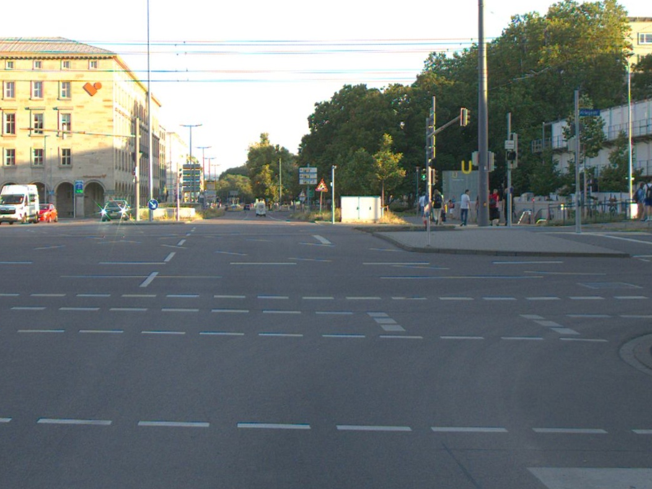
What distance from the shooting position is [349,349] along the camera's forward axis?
10.8 metres

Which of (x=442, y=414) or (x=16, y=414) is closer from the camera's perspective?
(x=16, y=414)

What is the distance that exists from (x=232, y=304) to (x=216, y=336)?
11.2ft

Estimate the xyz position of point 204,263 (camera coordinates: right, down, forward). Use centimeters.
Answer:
(-282, 41, 2315)

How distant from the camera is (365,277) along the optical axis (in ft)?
63.8

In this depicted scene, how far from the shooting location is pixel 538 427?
24.3ft

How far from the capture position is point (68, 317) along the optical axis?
13.1 metres

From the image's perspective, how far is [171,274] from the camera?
65.2ft

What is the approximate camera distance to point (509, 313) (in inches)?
564

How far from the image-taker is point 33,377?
8.76 meters

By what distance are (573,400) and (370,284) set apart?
9831 millimetres

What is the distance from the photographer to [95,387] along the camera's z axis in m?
8.43

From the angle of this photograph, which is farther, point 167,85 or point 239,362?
point 167,85

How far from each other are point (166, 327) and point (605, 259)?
14.0 metres

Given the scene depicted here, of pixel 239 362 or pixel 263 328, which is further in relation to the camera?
pixel 263 328

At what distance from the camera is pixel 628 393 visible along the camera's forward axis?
884cm

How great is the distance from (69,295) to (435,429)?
32.7 ft

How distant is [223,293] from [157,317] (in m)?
3.23

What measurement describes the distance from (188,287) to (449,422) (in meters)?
10.4

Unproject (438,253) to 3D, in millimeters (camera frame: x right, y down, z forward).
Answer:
(2800, 194, 25299)

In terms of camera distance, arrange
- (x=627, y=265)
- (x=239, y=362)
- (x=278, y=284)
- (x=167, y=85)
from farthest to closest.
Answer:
(x=167, y=85)
(x=627, y=265)
(x=278, y=284)
(x=239, y=362)

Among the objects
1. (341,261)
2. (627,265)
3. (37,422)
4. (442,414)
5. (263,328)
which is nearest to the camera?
(37,422)

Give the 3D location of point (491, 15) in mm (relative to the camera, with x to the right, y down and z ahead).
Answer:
(7232, -9595, 44029)
